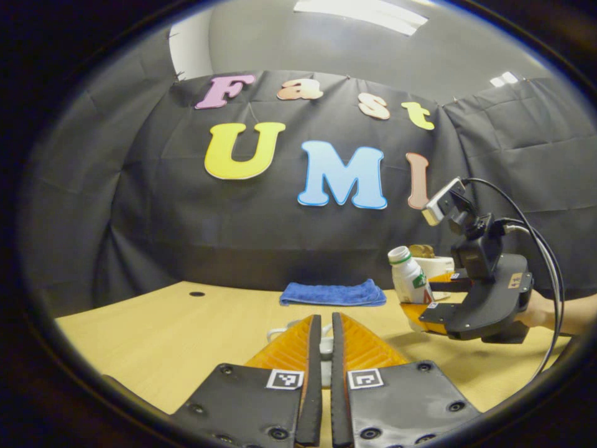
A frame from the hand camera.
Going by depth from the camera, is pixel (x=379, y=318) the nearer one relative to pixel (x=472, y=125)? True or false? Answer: True.
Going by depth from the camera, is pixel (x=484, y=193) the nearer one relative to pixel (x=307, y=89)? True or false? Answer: True.
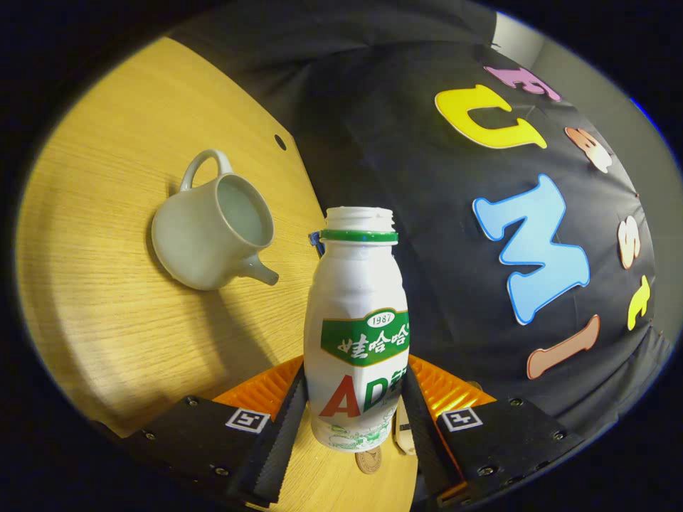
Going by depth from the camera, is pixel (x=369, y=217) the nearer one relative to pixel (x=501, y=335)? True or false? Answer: True.
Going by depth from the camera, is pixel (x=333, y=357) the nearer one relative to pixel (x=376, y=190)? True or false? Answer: True.
